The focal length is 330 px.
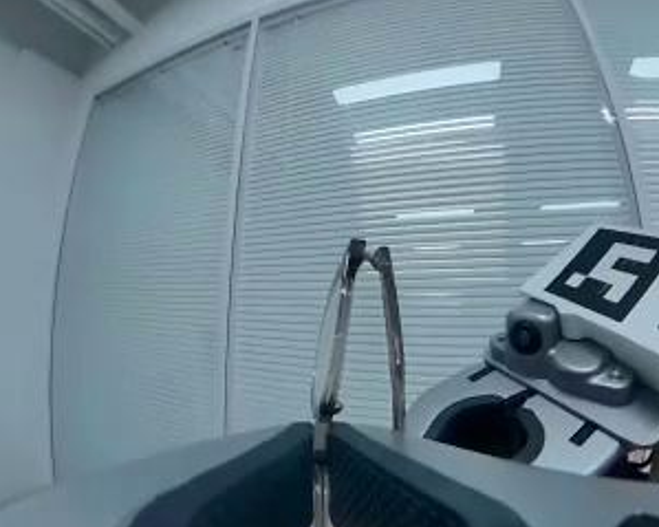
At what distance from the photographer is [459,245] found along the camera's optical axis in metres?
0.782

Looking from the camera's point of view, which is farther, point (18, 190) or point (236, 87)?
point (18, 190)

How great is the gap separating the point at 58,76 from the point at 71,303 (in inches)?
55.67

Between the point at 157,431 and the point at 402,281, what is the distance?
95.9 cm

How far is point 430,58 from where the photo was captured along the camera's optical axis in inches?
34.97

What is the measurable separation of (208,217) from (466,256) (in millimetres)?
798

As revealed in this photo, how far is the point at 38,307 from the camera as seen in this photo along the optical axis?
1.329m

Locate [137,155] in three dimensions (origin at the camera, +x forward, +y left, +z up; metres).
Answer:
(1.273, 0.828, 0.470)

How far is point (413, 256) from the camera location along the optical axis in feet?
2.677

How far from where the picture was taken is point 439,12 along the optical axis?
0.905 m

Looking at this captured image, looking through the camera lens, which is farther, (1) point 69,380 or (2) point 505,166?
(1) point 69,380

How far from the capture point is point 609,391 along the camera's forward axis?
10.9 cm

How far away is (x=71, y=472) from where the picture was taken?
1.153 metres

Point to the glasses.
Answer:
[336,338]

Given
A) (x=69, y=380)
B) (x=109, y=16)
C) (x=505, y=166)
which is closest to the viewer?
(x=505, y=166)

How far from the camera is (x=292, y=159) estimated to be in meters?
0.987

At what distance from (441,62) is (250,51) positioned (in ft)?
2.344

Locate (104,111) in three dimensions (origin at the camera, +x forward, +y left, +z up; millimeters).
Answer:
(1475, 1201, 821)
